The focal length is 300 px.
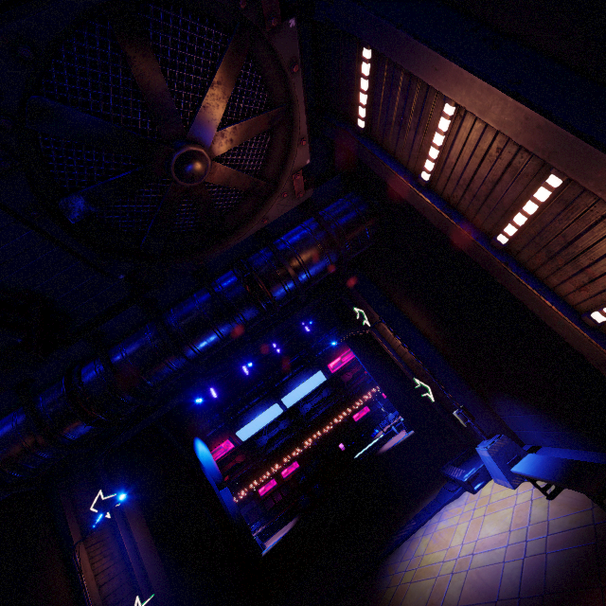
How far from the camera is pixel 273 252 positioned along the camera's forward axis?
8047 mm

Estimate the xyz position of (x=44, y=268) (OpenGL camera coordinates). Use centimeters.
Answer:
(-492, 66, -576)

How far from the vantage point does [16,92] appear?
10.0 ft

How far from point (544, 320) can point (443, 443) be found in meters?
13.5

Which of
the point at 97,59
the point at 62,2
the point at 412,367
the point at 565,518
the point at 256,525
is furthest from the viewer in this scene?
the point at 256,525

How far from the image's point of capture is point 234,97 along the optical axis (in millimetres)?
4883

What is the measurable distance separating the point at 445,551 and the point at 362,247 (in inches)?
323

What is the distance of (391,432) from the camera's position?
3381 centimetres

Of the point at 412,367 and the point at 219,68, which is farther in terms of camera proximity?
the point at 412,367

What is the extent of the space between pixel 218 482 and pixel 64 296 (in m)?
21.5

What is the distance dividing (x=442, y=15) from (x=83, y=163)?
5.32 metres

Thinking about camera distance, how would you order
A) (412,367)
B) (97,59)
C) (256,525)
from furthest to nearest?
(256,525)
(412,367)
(97,59)

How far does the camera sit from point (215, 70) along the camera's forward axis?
4.14 meters

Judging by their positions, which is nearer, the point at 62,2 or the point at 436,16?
the point at 62,2

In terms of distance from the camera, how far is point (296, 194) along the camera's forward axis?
675 cm

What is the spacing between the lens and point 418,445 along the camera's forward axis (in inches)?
756

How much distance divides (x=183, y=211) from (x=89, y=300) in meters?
3.27

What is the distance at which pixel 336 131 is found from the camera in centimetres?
648

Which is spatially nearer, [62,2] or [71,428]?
[62,2]

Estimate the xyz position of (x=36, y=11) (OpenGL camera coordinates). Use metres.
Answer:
(-2.42, 2.65, -2.75)

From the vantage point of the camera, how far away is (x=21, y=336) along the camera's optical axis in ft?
17.6

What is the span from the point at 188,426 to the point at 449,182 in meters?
25.6

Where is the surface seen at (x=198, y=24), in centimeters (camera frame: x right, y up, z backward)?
(-136, 363, -395)
